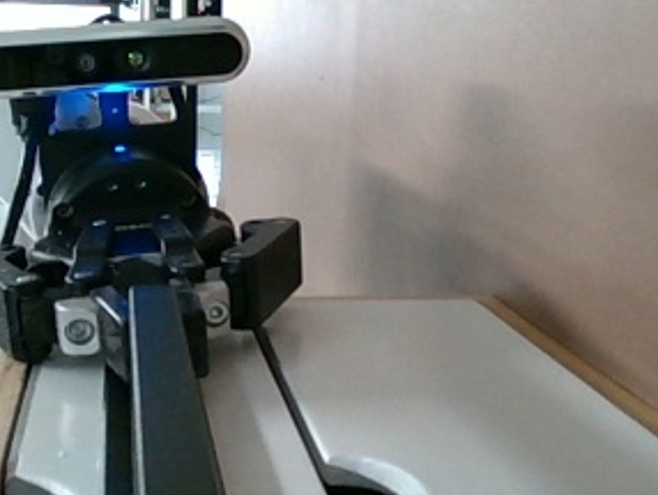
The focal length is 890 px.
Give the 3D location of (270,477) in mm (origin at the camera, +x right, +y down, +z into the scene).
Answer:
(-14, 56, 216)

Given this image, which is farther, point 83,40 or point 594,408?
point 83,40

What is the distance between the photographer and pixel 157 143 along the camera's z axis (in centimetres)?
35.1

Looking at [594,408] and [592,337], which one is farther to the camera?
[592,337]

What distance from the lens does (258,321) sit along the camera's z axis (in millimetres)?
301

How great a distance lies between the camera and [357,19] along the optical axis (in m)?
0.619

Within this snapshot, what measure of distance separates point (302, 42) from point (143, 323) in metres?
0.601

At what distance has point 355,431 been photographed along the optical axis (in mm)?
243

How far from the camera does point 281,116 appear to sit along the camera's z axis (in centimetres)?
89.3

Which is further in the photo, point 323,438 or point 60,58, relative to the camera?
point 60,58

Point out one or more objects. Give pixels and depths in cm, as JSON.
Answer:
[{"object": "handle", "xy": [164, 408], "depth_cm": 17.8}]

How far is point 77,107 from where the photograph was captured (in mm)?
342

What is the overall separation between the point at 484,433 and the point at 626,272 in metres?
0.090

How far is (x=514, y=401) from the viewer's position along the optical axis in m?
0.270

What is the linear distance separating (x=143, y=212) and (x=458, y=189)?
0.573 feet

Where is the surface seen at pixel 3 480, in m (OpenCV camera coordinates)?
(-0.079, 0.056, 0.209)

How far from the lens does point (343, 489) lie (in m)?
0.230

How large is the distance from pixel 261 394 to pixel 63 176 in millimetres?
135
